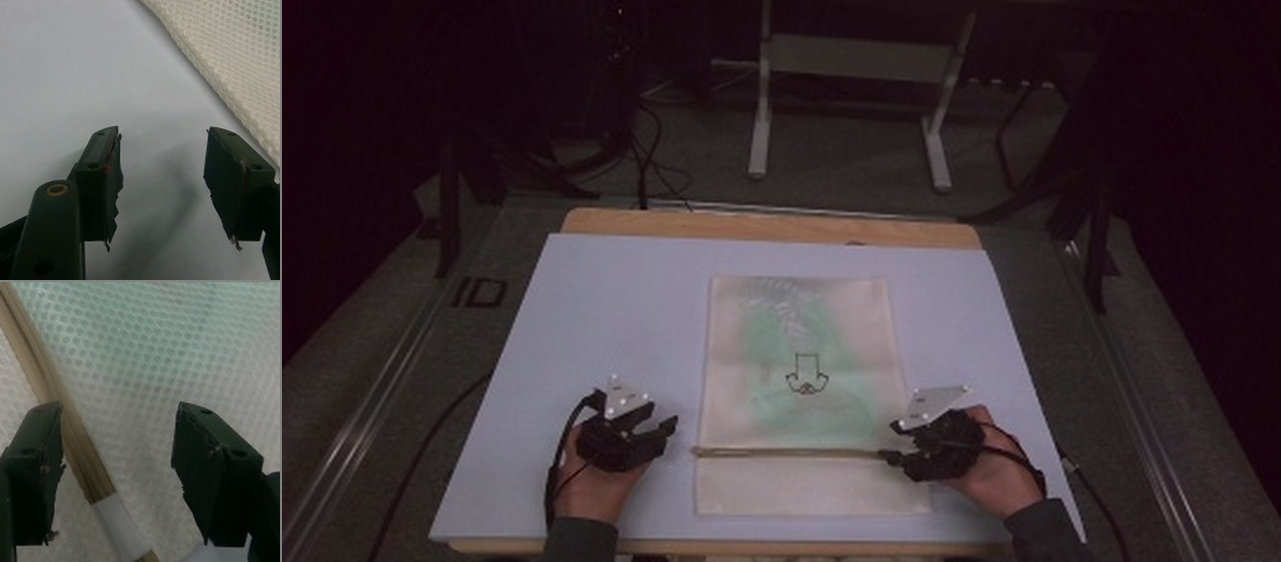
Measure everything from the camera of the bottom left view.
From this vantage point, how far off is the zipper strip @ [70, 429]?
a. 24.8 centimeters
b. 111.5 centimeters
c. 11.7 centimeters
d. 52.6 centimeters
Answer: c
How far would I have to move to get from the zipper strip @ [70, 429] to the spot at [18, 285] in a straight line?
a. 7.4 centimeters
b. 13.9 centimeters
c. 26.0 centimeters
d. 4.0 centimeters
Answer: a
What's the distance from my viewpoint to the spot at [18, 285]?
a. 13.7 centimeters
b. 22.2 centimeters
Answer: a
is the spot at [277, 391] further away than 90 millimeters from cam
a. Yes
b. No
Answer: a
